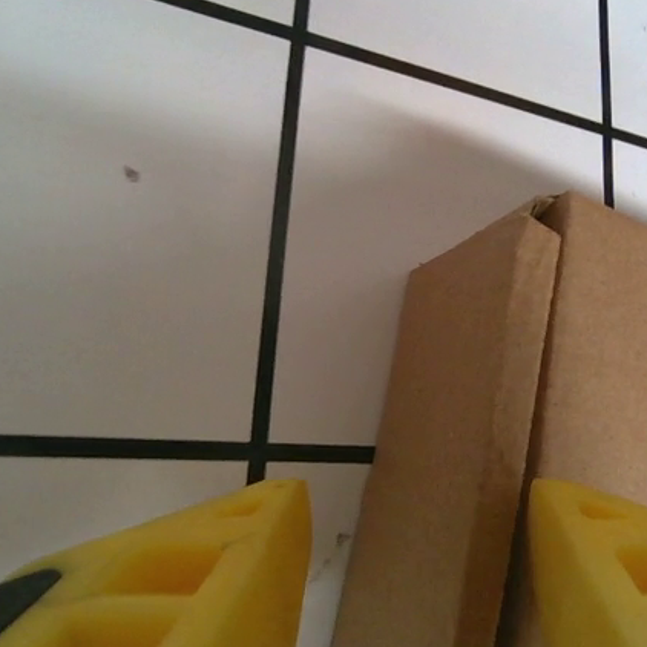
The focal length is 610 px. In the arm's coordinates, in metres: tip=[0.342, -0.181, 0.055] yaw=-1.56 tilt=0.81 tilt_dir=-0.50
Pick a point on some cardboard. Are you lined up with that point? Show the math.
Cardboard: at (428, 568)
Going straight down, the gripper lands at: (321, 482)
Offset right in the picture ≈ 0.006 m
Offset up in the picture ≈ -0.010 m
Picture right, in the arm's axes = (cos(yaw), sin(yaw)) = (cos(-1.56), sin(-1.56)) = (0.011, -1.000)
Picture up, in the arm's axes = (-sin(yaw), cos(yaw)) = (1.000, 0.011)
Move = offset right × picture right + offset up × picture up = 0.006 × (0.011, -1.000) + (-0.010) × (1.000, 0.011) = (-0.010, -0.006) m
Target = tip + move = (0.342, -0.181) + (-0.010, -0.006) = (0.332, -0.187) m
Length of the move = √((-0.010)² + (-0.006)²) = 0.012 m
Lined up (within 0.02 m)? 0.012 < 0.02, so yes
